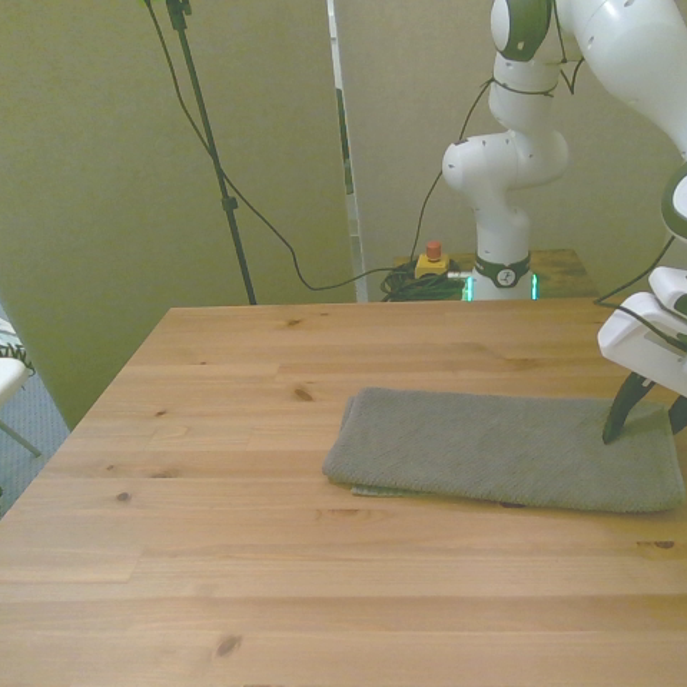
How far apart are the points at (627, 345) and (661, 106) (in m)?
0.307
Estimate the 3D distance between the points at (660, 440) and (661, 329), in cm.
14.3
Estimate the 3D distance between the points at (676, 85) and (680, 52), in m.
0.035
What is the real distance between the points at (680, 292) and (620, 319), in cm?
6.3
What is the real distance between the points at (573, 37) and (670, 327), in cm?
44.2
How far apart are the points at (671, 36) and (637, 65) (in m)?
0.042
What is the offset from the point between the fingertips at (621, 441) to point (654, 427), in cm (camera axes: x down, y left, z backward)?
-1.8, -3.5, 0.9
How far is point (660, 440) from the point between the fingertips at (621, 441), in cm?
4.2
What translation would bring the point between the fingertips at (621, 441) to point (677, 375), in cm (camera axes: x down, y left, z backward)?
-8.1, -3.4, 6.8
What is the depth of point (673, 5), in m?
0.628
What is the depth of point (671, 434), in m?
0.635
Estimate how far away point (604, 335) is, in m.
0.591
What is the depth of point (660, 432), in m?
0.636
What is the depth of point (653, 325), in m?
0.573
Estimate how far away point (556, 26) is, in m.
0.740
